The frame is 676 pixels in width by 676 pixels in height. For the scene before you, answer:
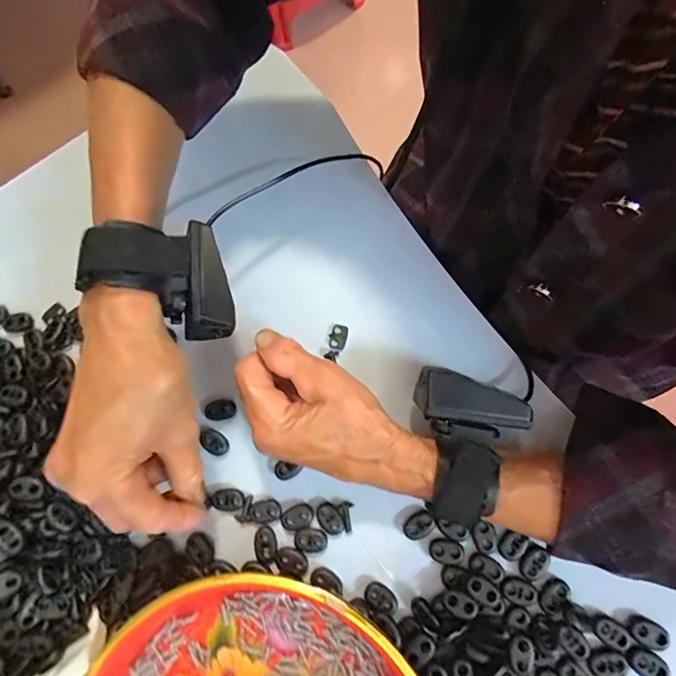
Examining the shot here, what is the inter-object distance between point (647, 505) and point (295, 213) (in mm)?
290

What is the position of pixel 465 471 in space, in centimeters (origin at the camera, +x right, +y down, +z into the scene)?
(7.1, 7.4, 24.2)

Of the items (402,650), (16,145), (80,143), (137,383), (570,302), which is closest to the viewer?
(137,383)

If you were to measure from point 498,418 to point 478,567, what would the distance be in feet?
0.318

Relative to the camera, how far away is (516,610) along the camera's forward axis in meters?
0.266

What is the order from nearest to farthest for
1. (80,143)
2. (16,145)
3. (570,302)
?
1. (570,302)
2. (80,143)
3. (16,145)

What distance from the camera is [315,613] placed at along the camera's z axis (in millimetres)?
262

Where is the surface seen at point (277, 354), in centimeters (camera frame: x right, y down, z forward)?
(-3.5, 1.0, 25.3)

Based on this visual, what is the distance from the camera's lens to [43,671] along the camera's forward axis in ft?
0.858

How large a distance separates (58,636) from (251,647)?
120 mm

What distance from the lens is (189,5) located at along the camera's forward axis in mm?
232

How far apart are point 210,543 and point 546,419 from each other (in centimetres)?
24.5

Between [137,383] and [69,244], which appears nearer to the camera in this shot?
[137,383]

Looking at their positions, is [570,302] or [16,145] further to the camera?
[16,145]

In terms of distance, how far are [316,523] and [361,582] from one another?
46 millimetres

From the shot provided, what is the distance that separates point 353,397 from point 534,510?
0.117m

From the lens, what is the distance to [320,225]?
0.349 metres

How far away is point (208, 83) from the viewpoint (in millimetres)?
267

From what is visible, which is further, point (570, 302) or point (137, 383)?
point (570, 302)

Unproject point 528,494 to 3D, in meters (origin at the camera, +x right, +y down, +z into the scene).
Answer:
(0.106, 0.087, 0.242)

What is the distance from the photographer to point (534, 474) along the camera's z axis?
0.818 feet

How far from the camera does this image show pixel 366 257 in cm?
36.3

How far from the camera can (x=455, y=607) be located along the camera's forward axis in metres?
0.264
